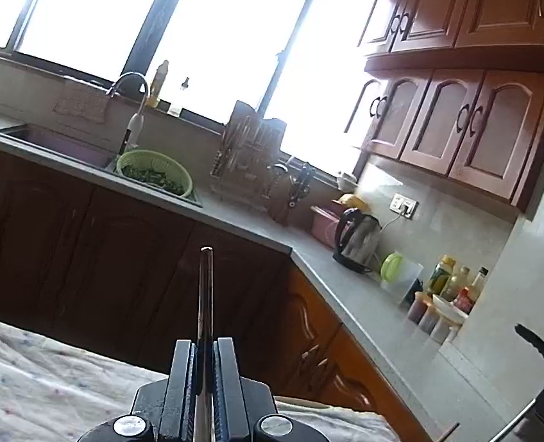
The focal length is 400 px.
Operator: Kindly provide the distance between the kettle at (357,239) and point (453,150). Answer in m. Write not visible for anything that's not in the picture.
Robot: 0.53 m.
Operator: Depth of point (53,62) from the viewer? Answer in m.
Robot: 1.60 m.
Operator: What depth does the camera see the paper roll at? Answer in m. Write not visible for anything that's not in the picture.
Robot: not visible
